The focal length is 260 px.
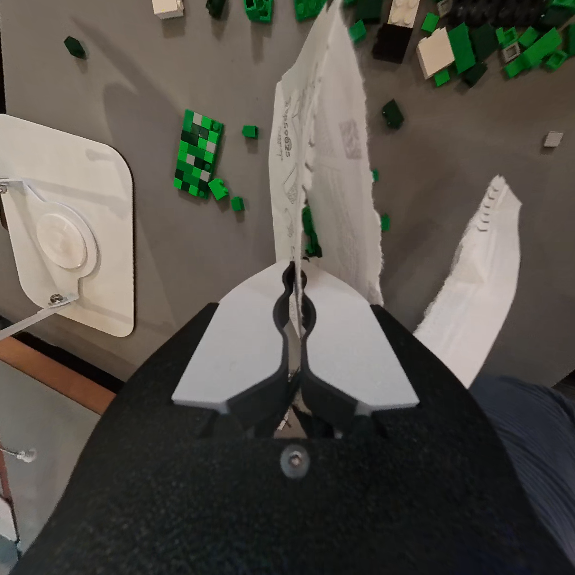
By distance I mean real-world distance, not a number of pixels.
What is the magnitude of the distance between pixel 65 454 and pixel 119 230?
0.383m

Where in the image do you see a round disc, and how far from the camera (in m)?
[64,220], 0.279 m

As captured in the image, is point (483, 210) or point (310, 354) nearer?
point (310, 354)

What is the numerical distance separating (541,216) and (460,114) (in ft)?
0.308

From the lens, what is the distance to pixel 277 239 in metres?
0.184

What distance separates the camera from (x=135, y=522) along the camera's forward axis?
4.4 centimetres

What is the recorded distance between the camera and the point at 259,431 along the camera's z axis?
298mm

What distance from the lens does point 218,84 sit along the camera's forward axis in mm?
203

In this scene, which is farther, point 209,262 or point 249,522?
point 209,262

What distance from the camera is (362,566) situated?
39 mm

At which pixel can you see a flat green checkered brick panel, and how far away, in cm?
(197,154), 22.3 cm

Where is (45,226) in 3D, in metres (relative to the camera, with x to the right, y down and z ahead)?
(-0.264, -0.067, 0.287)

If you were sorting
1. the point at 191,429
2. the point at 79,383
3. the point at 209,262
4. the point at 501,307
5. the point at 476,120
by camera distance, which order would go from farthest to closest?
the point at 79,383 → the point at 209,262 → the point at 476,120 → the point at 501,307 → the point at 191,429

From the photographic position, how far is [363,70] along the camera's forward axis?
0.580 feet

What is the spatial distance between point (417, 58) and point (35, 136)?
0.346 meters

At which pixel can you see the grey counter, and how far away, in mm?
[170,72], 208 mm

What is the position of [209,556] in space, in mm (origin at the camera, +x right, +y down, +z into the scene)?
(-12, 40, 40)

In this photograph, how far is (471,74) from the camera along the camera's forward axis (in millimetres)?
158

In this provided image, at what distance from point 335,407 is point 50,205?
1.182ft

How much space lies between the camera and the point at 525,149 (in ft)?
0.561
